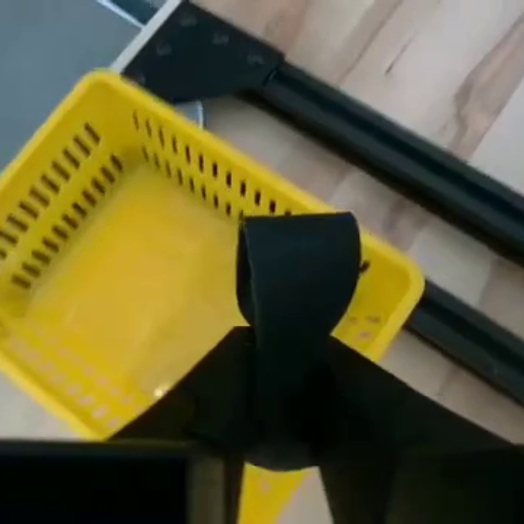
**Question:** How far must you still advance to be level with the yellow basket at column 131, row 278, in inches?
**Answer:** 4.4 in

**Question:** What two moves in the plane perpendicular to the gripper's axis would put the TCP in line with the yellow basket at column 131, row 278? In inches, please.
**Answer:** left: 2.3 in, down: 1.2 in

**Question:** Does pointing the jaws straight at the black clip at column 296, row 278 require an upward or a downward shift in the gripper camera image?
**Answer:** up

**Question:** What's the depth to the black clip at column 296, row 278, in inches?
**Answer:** 3.1 in

